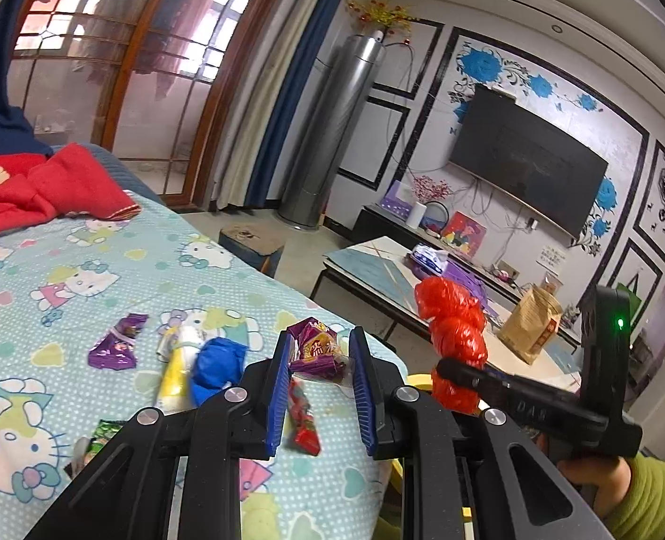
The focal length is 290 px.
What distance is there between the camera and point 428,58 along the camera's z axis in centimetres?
196.5

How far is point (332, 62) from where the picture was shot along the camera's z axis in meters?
2.098

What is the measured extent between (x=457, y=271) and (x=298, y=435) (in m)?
1.215

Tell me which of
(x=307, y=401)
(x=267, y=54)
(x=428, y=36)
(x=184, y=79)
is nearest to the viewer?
(x=307, y=401)

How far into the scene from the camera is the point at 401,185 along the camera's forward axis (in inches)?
91.55

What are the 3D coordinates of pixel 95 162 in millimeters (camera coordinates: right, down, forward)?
(-404, -189, 350)

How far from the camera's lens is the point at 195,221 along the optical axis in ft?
6.051

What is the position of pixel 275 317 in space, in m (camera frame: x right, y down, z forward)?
(-0.072, 0.061, 0.362)

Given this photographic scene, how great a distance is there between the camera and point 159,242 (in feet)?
1.312

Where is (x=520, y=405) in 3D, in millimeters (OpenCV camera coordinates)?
(114, 81, 134)

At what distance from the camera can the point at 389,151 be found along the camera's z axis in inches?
92.03

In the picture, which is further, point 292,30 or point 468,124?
point 468,124

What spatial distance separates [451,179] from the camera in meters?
2.130

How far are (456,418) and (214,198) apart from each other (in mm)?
2231

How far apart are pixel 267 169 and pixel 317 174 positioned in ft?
1.421

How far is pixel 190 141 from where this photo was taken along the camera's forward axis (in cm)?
177.9

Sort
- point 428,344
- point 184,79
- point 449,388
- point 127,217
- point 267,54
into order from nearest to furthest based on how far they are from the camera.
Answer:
point 449,388 < point 127,217 < point 428,344 < point 184,79 < point 267,54

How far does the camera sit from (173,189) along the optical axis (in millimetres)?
1885

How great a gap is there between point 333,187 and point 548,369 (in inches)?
89.40

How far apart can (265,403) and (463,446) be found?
56 mm

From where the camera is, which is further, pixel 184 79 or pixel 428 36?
pixel 428 36

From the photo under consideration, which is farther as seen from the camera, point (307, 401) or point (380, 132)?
point (380, 132)

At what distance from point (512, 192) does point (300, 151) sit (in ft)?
5.781
